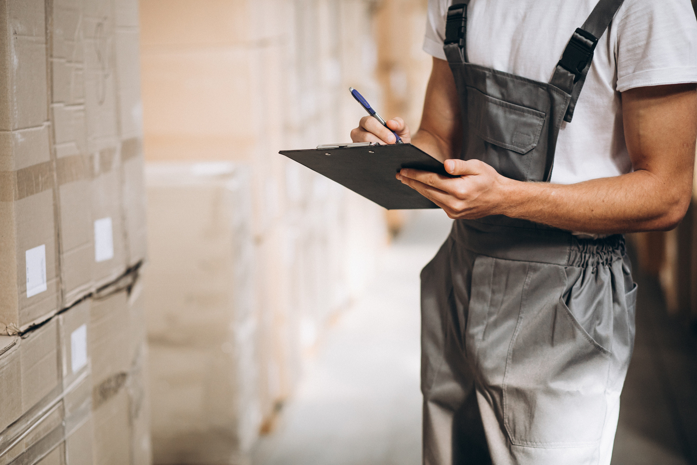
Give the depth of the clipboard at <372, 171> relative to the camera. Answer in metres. 1.374 metres
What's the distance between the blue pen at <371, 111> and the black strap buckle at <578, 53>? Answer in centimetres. 30.8 centimetres
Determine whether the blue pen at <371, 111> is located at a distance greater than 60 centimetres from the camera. Yes
